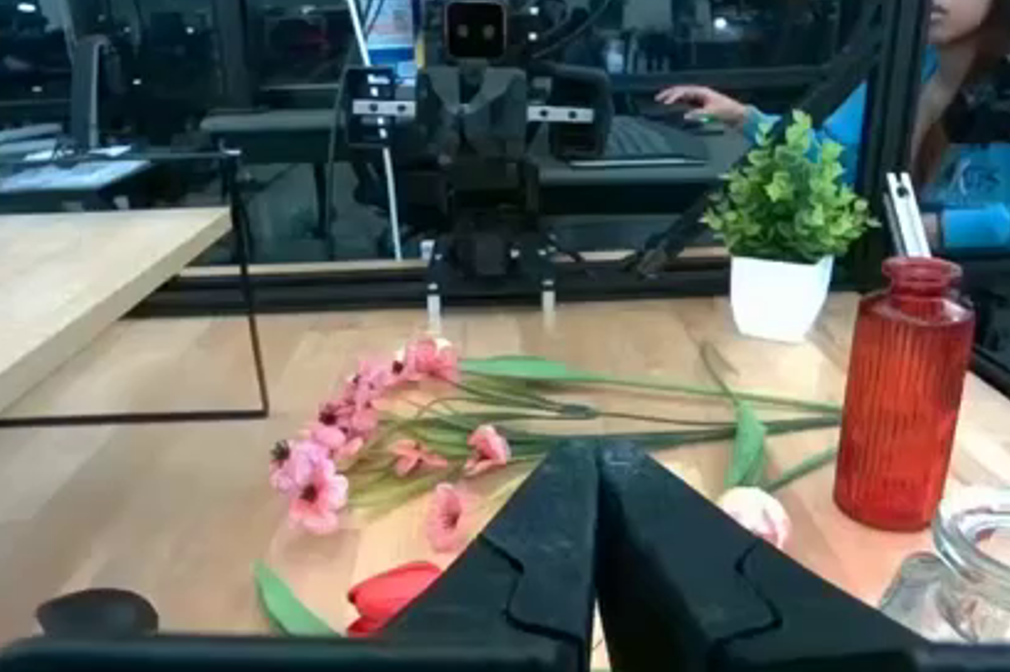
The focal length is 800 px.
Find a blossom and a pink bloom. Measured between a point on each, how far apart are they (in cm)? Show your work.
Blossom: at (747, 495), depth: about 38.1 cm
Pink bloom: at (490, 443), depth: about 45.8 cm
Difference across the image: about 12.4 cm
Depth difference = 45.8 - 38.1 = 7.7 cm
Straight-line distance = sqrt(difference across the image^2 + depth difference^2) = sqrt(12.4^2 + 7.7^2) = 14.6 cm
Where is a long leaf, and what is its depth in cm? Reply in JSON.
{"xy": [292, 616], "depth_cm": 35.1}
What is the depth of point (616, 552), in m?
0.085
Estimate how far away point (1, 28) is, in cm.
291.9
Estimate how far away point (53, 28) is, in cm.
291.9
